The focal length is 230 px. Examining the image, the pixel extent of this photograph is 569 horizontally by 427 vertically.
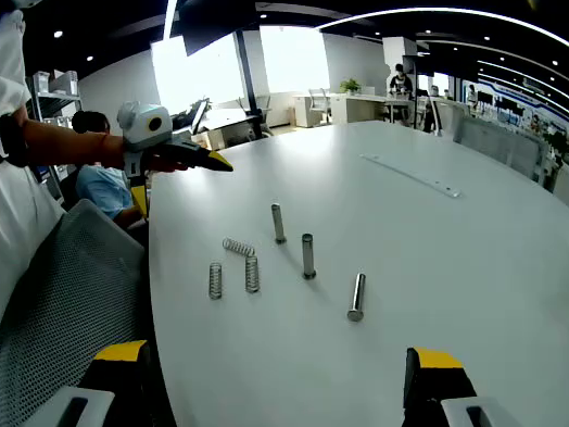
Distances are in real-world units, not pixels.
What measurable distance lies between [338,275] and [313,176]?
299mm

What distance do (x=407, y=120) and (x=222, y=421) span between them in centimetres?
474.2

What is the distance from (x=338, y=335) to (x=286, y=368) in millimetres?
60

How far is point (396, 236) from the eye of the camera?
1.022ft

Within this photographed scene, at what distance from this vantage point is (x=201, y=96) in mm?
3616

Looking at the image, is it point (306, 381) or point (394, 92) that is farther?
point (394, 92)

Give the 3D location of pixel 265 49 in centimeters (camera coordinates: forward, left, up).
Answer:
(375.4, 31.7, 330.8)

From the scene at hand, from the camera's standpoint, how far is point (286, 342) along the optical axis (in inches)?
7.65

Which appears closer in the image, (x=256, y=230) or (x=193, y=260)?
(x=193, y=260)

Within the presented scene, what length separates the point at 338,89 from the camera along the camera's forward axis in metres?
4.720

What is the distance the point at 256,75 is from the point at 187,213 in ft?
14.668

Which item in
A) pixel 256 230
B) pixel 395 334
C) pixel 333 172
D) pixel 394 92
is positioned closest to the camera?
pixel 395 334

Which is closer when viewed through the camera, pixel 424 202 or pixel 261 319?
pixel 261 319

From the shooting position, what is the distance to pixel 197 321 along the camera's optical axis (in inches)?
8.69

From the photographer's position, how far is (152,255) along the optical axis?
32.9 cm

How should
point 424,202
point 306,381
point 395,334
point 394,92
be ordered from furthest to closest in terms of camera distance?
point 394,92 > point 424,202 > point 395,334 > point 306,381

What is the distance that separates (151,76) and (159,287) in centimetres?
434.6

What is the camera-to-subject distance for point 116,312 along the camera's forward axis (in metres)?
0.210

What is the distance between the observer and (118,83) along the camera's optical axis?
9.200 ft

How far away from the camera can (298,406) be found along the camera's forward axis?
0.138 metres

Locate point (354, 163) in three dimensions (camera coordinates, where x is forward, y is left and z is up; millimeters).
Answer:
(573, -182, 132)

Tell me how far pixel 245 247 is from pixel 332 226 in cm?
13.4

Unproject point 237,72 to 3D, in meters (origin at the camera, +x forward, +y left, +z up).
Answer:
(3.670, 0.825, 2.670)
